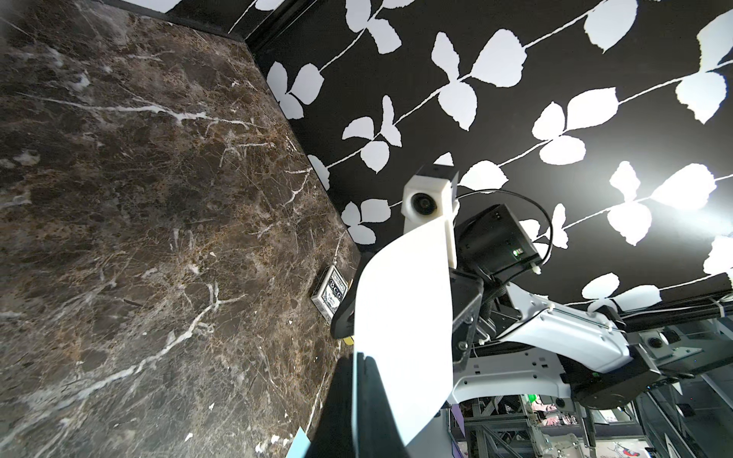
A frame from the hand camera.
<question>What's nearer the camera in this picture, point x=608, y=58 or point x=230, y=443?</question>
<answer>Point x=230, y=443.</answer>
<question>Which is nearer to us in this shot, point x=479, y=244 or point x=275, y=229?</question>
<answer>Point x=479, y=244.</answer>
<question>Camera-to-point x=88, y=46 range? Report lengths in centimeters.</question>
<answer>29.9 centimeters.</answer>
<question>What's the camera depth reading for point x=381, y=163? Report lengths in centimeters.</question>
<answer>69.5 centimeters.</answer>
<question>Estimate how far from the lens point x=328, y=341 is. Report lengths in centimeters.</question>
<answer>47.9 centimeters.</answer>
<question>Roughly how far is point x=230, y=443 from point x=88, y=46 in the actual scene? Report lengths in centimeters.</question>
<answer>45.6 centimeters.</answer>
